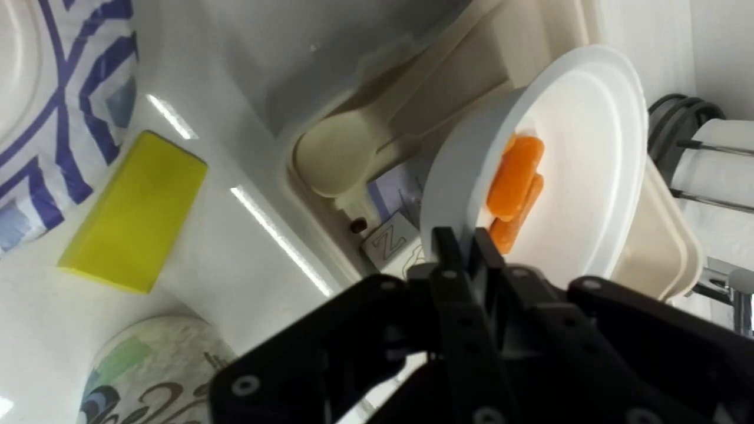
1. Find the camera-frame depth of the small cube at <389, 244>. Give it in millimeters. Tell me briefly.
Close to 242 mm.
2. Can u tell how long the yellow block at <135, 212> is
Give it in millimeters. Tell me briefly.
Around 61 mm long.
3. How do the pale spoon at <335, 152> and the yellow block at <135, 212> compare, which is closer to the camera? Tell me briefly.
Looks like the yellow block.
